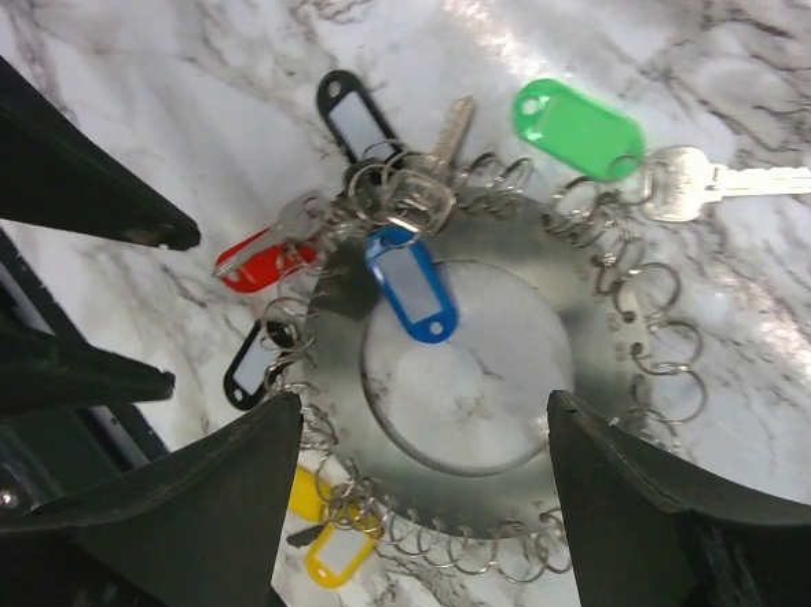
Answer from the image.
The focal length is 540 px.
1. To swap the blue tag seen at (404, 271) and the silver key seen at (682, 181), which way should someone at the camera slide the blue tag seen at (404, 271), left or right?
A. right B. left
A
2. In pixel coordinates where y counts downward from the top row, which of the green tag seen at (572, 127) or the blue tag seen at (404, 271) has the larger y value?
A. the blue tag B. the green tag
A
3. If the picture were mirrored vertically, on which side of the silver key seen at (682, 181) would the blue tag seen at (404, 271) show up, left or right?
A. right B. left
B
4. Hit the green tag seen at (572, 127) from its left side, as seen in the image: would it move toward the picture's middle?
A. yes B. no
B
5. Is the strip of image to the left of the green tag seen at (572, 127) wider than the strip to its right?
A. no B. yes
B
